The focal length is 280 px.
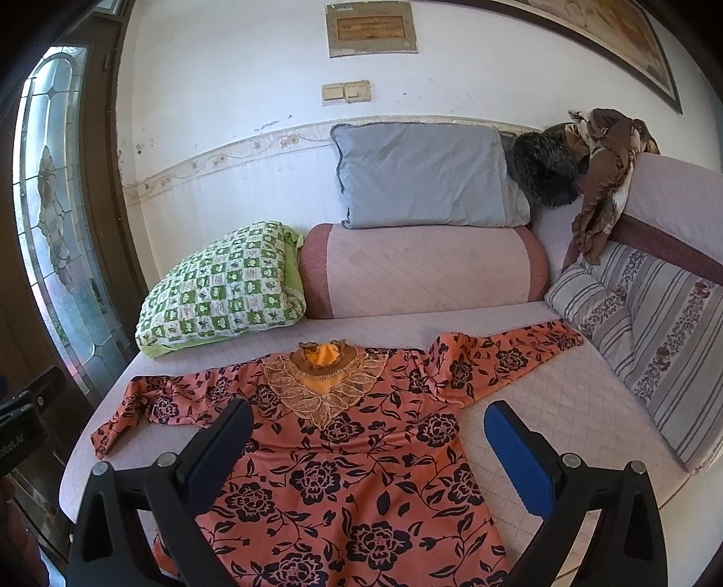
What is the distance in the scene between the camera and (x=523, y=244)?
2.551 feet

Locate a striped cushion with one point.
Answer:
(654, 342)

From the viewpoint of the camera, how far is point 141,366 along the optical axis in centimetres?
60.9

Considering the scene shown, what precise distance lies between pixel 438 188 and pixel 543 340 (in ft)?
1.807

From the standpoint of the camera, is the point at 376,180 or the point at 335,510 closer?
the point at 335,510

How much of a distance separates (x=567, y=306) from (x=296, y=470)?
80.3 cm

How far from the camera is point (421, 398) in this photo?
1.561ft

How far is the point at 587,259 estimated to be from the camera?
2.186 feet

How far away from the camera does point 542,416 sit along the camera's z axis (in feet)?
1.255

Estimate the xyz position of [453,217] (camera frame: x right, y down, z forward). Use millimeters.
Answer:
(284, -307, 818)

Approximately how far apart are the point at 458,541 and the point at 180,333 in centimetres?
74.7

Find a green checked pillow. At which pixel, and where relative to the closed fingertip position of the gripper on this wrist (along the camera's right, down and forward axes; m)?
[222,289], offset (-0.367, -0.101, 0.527)

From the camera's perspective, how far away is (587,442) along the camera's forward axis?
1.015ft

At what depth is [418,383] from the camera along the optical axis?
1.651 ft

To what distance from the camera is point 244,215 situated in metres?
0.990

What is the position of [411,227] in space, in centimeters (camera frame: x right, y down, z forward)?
(14.9, -26.6, 82.4)

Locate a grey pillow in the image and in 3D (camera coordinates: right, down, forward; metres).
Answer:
[420,176], at (0.179, -0.434, 0.796)

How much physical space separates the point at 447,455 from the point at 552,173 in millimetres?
943

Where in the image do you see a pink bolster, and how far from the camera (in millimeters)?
(424, 270), 780 millimeters

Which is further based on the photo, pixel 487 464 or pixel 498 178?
pixel 498 178

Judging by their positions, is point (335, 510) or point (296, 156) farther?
point (296, 156)
